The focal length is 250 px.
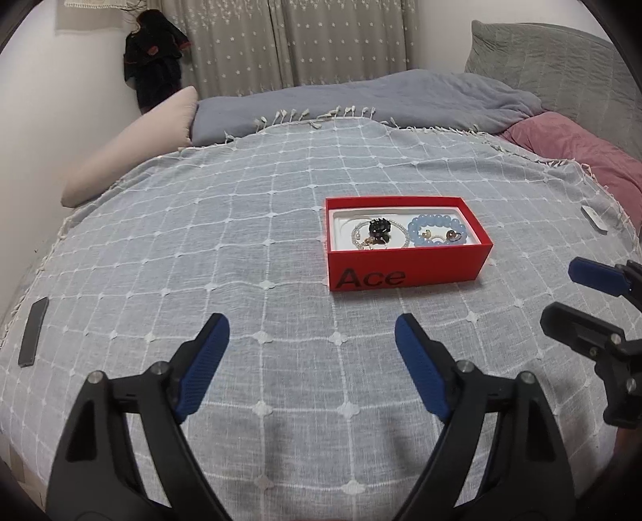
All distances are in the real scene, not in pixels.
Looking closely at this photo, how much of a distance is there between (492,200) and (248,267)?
42.6 cm

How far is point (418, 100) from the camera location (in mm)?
821

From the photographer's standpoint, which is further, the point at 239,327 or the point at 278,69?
the point at 278,69

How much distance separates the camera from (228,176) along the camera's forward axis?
1.655ft

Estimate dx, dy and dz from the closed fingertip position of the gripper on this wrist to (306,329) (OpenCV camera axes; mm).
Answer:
(-4, 40, 99)

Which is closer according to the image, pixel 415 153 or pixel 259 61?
pixel 415 153

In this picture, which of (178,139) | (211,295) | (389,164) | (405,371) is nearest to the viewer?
(405,371)

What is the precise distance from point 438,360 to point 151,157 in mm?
862

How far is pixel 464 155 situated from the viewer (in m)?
0.49

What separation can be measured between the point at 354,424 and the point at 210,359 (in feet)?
0.46

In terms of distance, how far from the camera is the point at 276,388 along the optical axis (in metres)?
0.19

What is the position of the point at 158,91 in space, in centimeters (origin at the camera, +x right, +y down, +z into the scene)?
(-132.1, -140.1, 149.7)

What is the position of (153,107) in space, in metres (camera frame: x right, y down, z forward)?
(-1.387, -1.277, 1.570)

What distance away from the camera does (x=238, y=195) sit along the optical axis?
16.99 inches

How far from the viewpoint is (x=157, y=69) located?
135.5 cm

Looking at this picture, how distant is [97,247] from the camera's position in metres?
0.38

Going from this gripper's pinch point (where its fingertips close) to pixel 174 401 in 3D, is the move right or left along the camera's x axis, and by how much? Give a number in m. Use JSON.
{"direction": "left", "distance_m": 0.042}

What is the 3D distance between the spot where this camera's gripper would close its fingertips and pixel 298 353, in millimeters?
100

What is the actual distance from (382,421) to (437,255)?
0.16 metres

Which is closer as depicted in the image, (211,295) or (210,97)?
(211,295)

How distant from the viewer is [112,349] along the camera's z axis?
0.22 meters

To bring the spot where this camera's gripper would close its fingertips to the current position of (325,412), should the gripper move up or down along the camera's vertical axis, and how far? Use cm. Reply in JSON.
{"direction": "down", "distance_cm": 9.5}

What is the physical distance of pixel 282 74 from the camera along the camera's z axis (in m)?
1.75

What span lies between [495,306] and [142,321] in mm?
417

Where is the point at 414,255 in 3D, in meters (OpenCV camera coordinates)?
(0.098, 0.003, 0.219)

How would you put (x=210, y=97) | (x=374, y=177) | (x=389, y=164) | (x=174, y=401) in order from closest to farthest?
(x=174, y=401), (x=374, y=177), (x=389, y=164), (x=210, y=97)

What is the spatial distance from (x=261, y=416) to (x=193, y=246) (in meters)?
0.26
